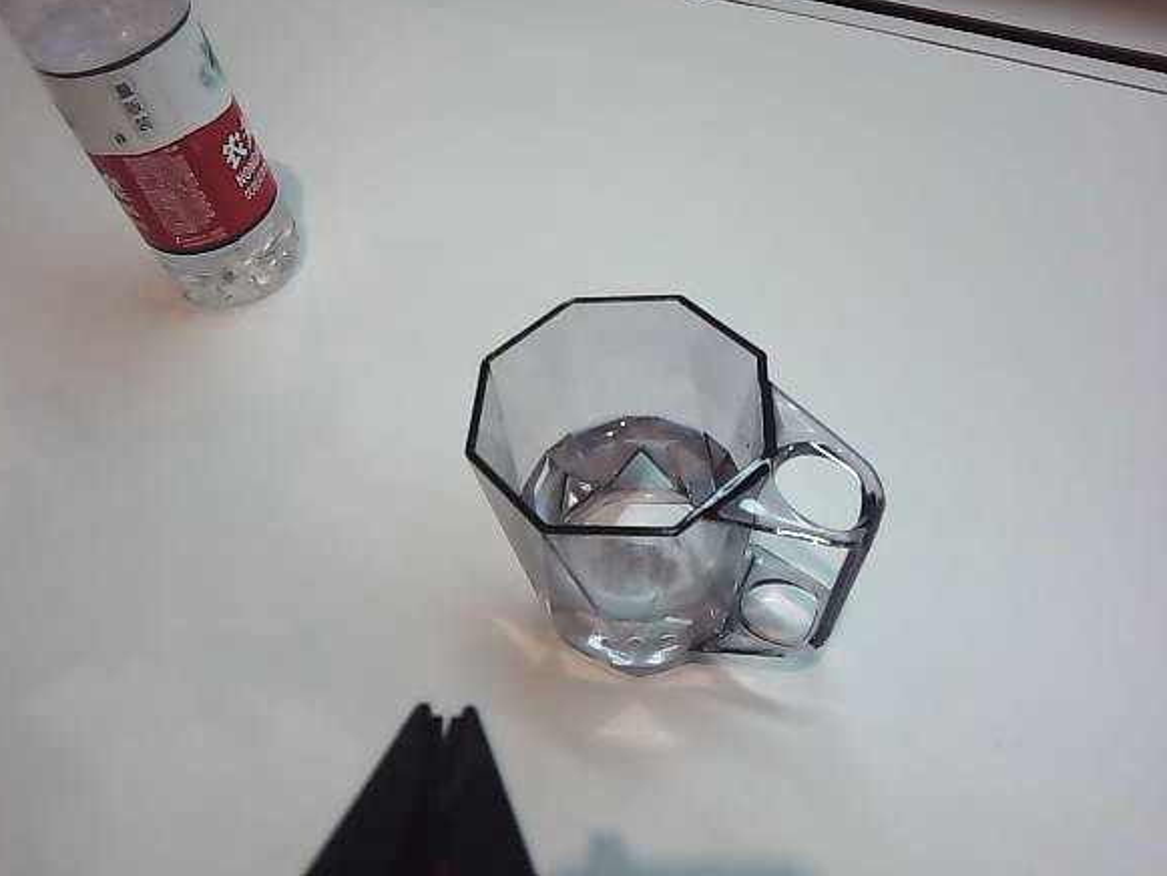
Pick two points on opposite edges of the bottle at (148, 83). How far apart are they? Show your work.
Physical size ≈ 6.0 cm
Endpoints: (70, 126), (211, 49)
Apparent size = √((211 − 70)² + (126 − 49)²) = 161 px
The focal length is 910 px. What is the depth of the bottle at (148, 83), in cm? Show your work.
Distance from the camera = focal length × physical size ÷ apparent size = 910 × 6.0 ÷ 161 = 33.9 cm
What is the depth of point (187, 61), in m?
0.34
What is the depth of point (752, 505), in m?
0.22
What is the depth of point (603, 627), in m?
0.26
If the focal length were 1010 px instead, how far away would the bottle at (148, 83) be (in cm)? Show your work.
Distance from the camera = focal length × physical size ÷ apparent size = 1010 × 6.0 ÷ 161 = 37.6 cm
